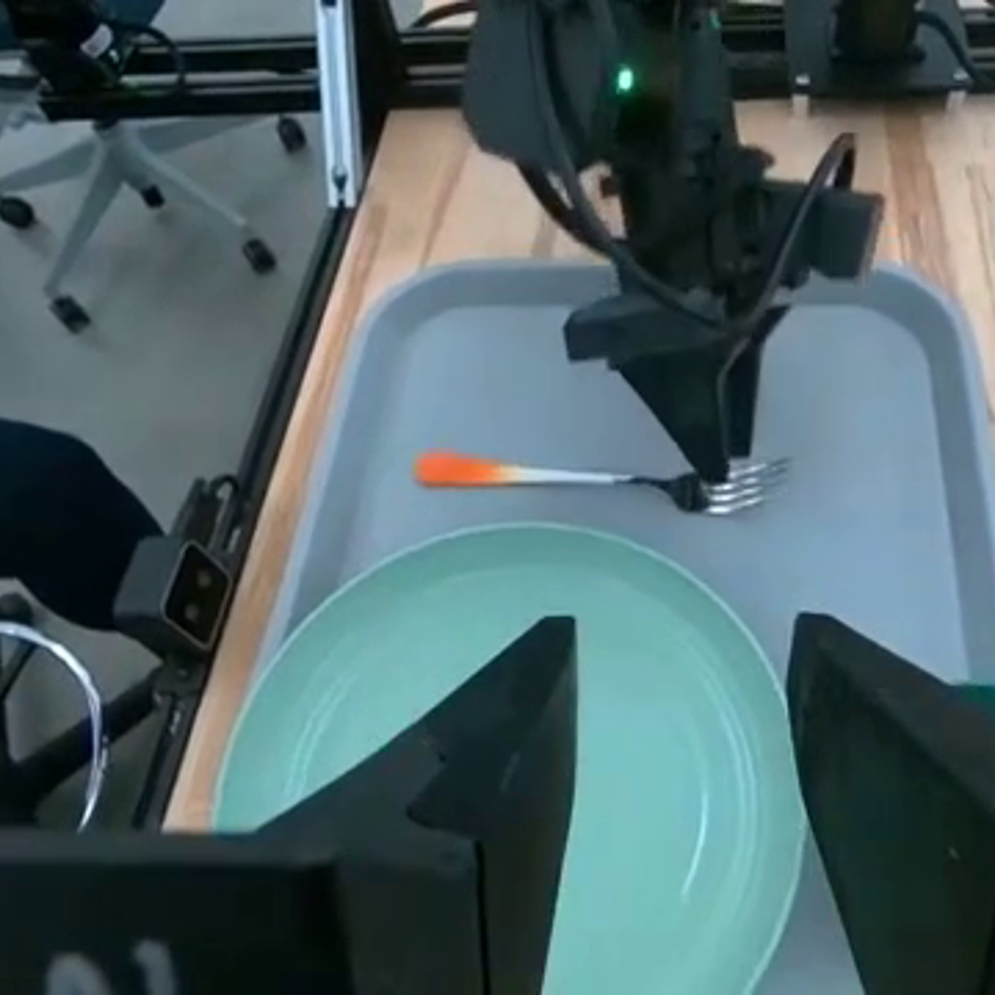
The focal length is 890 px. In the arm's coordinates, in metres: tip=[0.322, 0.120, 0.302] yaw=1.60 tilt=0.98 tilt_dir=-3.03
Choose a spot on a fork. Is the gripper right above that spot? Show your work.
Fork: pixel (443, 468)
Spot straight below the gripper: (717, 981)
Gap right in the image ~ -0.139 m
Gap up in the image ~ 0.265 m
Image right, in the arm's axes = (cos(yaw), sin(yaw)) = (cos(1.60), sin(1.60)) = (-0.029, 1.000)
Image up, in the arm's axes = (-sin(yaw), cos(yaw)) = (-1.000, -0.029)
Move = gap right * image right + gap up * image up = -0.139 * (-0.029, 1.000) + 0.265 * (-1.000, -0.029) = (-0.261, -0.147) m
New position = tip + move = (0.322, 0.120) + (-0.261, -0.147) = (0.061, -0.027) m
Length of the move = sqrt((-0.261)**2 + (-0.147)**2) = 0.300 m
Lined up (within 0.02 m)? 0.300 >= 0.02, so no
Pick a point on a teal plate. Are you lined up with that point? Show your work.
Teal plate: pixel (684, 855)
Spot straight below the gripper: (717, 981)
Gap right in the image ~ -0.011 m
Gap up in the image ~ 0.049 m
Image right, in the arm's axes = (cos(yaw), sin(yaw)) = (cos(1.60), sin(1.60)) = (-0.029, 1.000)
Image up, in the arm's axes = (-sin(yaw), cos(yaw)) = (-1.000, -0.029)
Move = gap right * image right + gap up * image up = -0.011 * (-0.029, 1.000) + 0.049 * (-1.000, -0.029) = (-0.049, -0.012) m
New position = tip + move = (0.322, 0.120) + (-0.049, -0.012) = (0.273, 0.108) m
Length of the move = sqrt((-0.049)**2 + (-0.012)**2) = 0.050 m
Lined up (within 0.02 m)? 0.050 >= 0.02, so no
